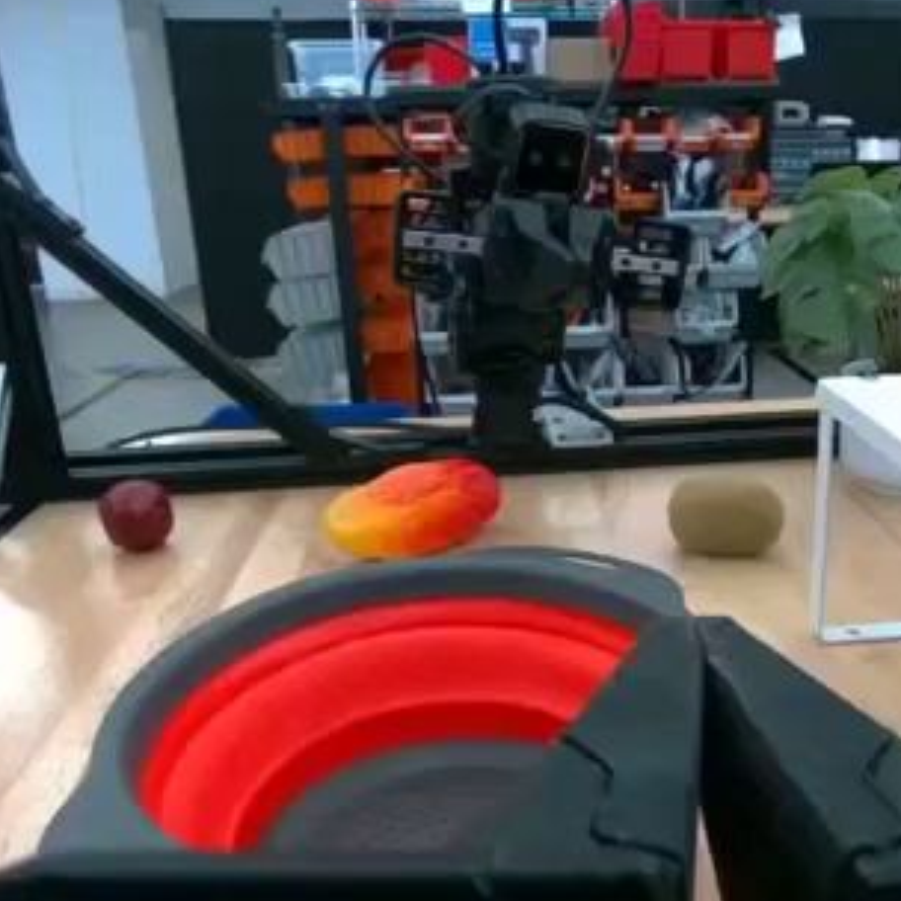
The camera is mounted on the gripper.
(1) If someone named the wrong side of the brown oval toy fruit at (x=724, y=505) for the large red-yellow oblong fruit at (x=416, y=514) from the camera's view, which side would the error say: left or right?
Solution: right
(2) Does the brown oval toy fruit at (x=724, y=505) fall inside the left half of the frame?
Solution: no
